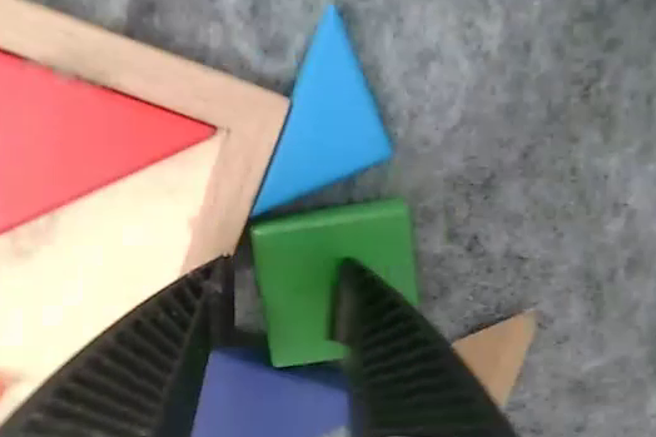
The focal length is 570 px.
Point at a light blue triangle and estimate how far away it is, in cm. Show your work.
Position in the image: (324, 129)
Endpoints: (289, 110), (389, 143)
Apparent span = √((389 - 289)² + (143 - 110)²) = 105 px
Real span ≈ 2.3 cm
Distance = focal length × real span / apparent span = 570 × 2.3 / 105 = 12.5 cm
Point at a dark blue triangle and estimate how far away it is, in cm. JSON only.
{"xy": [264, 406], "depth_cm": 14.0}
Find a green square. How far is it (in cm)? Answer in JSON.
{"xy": [302, 299], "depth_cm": 13.3}
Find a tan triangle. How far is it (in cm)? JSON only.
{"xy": [500, 344], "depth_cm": 14.7}
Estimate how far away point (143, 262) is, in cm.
13.3
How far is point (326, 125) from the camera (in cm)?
12.4
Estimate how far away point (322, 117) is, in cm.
12.4
